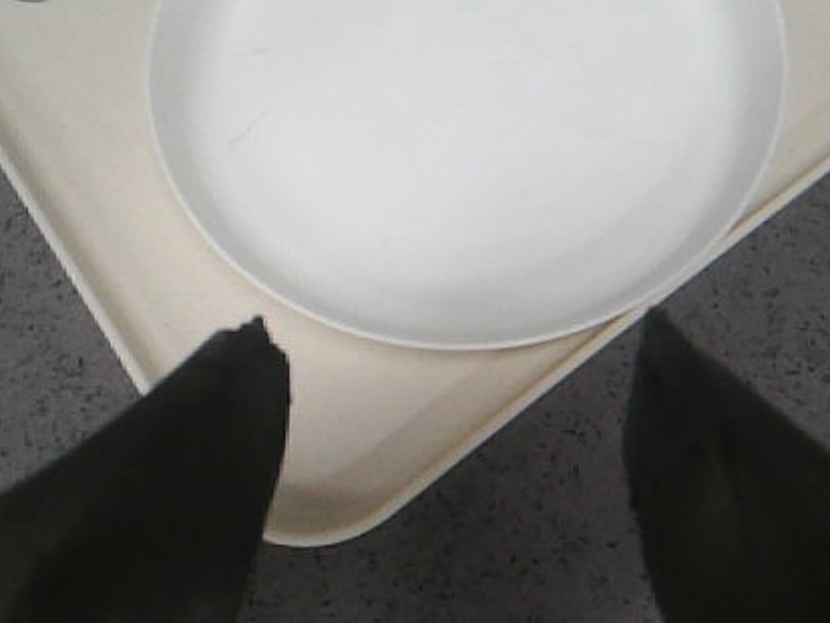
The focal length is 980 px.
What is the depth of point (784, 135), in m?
0.289
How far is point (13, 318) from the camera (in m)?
0.275
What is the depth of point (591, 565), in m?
0.242
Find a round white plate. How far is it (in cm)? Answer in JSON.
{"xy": [469, 39], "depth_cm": 30.6}
